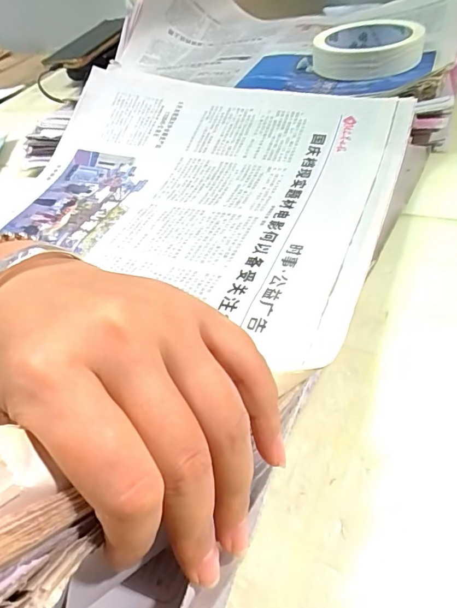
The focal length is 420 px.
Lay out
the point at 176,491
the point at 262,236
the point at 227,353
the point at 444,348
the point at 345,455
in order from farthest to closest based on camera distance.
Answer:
the point at 262,236, the point at 444,348, the point at 345,455, the point at 227,353, the point at 176,491

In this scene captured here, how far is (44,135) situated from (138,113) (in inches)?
5.02

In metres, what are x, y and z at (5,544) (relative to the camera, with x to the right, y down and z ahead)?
(-0.053, 0.057, 0.101)

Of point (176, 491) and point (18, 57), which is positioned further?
point (18, 57)

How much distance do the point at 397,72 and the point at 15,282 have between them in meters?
0.378

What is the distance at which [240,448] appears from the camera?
0.132 m

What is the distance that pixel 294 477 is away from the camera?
18.6 centimetres

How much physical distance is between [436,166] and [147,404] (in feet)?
0.990

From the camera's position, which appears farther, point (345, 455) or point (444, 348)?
point (444, 348)

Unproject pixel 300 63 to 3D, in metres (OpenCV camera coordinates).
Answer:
(0.073, -0.245, 0.432)

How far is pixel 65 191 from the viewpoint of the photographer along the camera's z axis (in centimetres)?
35.0

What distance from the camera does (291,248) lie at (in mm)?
255

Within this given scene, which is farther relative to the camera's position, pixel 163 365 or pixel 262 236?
pixel 262 236

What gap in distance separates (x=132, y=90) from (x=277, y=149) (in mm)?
158

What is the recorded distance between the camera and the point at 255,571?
16.3 cm

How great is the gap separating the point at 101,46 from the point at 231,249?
0.509 m

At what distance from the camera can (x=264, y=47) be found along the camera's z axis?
50.9 centimetres

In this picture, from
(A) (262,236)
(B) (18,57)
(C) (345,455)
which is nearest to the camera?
(C) (345,455)

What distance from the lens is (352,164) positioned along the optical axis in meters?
0.303

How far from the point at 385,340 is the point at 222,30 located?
0.547m

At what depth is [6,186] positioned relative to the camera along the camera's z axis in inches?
17.43

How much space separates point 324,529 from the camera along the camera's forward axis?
0.554 ft

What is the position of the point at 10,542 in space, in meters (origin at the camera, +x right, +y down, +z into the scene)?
(-0.052, 0.057, 0.102)
